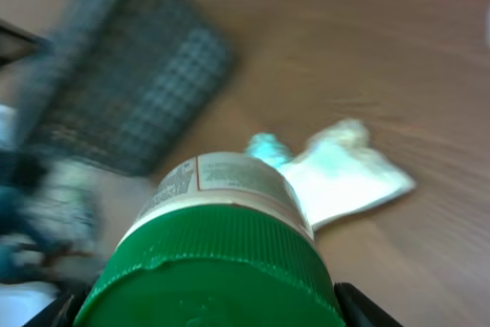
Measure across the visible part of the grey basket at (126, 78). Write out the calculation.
Actual size ≈ 35.3 cm
Opposite edges: (54, 35), (186, 127)
Size in pixels = √((186 − 54)² + (127 − 35)²) = 161 px
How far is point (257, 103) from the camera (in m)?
0.61
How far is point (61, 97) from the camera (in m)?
0.54
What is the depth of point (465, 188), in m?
0.34
